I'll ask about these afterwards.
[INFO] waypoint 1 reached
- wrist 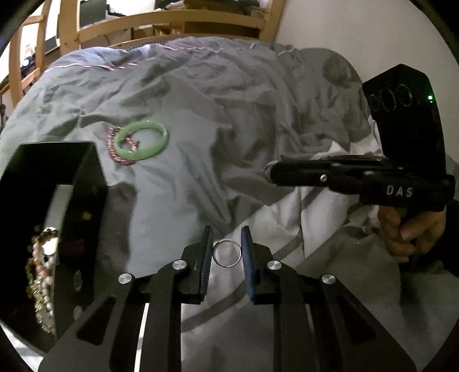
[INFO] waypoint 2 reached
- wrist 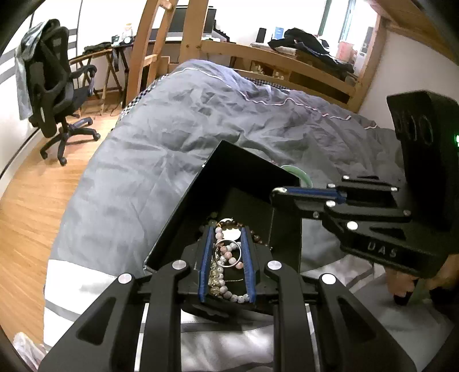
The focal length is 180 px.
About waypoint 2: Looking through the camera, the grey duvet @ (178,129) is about 26.7 centimetres away.
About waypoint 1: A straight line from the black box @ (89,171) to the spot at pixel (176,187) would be 8.6 centimetres long.
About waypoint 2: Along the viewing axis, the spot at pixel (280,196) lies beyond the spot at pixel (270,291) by 7.2 centimetres.
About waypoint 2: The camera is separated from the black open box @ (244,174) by 24.0 centimetres.
